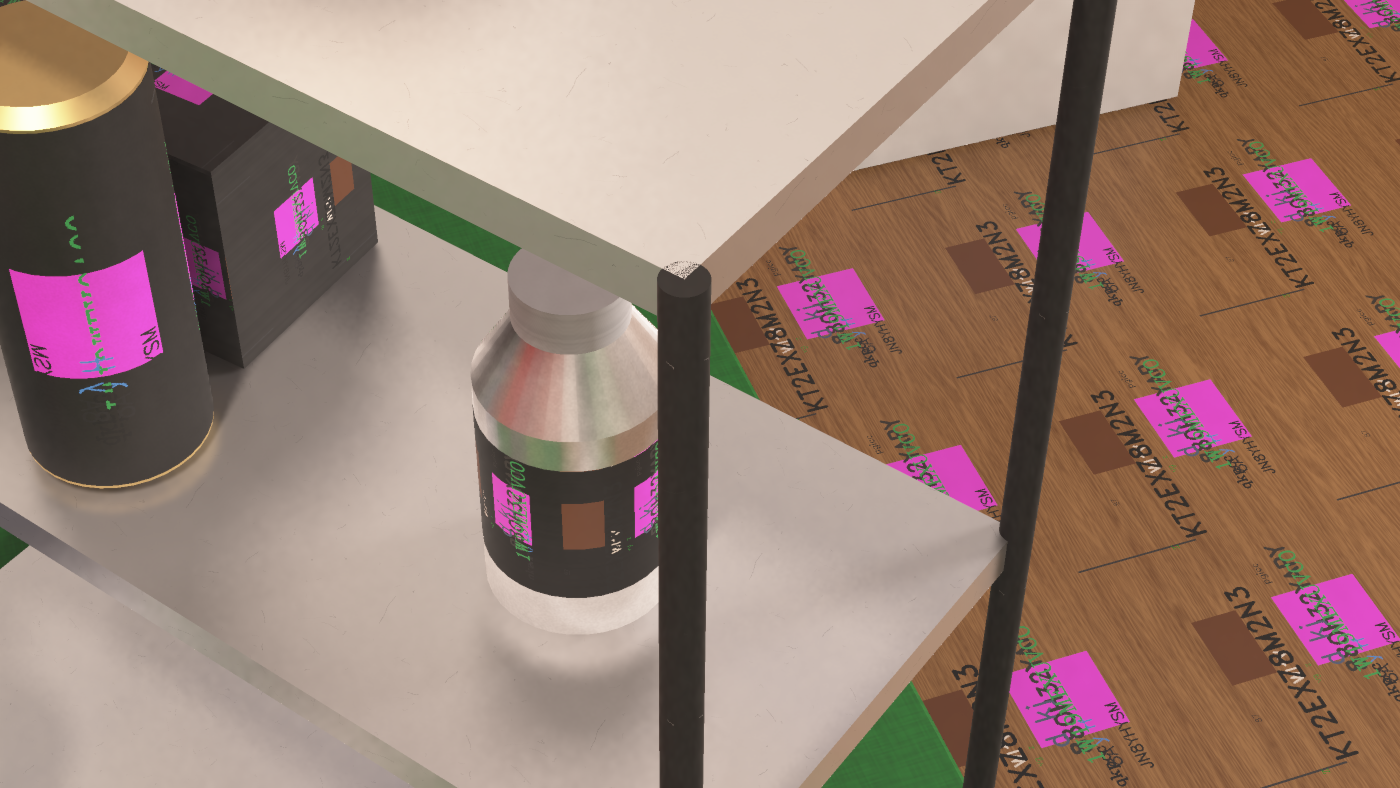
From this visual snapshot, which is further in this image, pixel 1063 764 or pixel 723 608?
pixel 1063 764

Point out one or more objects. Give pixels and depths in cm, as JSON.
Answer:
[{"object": "bottle", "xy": [568, 453], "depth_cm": 60.0}]

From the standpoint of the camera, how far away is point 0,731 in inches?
34.75

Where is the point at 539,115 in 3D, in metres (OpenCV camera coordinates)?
(-0.031, -0.054, 0.472)

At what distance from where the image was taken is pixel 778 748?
2.042ft

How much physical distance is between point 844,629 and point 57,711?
36.5 cm

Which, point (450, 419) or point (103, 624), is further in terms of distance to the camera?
point (103, 624)

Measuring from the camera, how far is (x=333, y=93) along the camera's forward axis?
1.562 ft

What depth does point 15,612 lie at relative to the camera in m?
0.92

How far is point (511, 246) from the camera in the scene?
1092 millimetres

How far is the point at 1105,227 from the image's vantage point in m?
2.12

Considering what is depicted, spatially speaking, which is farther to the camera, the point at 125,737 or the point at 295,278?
the point at 125,737

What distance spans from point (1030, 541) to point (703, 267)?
0.848 ft

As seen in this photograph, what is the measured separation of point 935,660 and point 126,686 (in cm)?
96.3

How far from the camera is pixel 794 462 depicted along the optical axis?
0.69 metres

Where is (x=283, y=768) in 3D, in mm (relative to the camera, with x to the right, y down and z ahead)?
(-148, 133, 872)

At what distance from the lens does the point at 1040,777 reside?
1704 mm

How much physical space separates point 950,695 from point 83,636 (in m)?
0.94
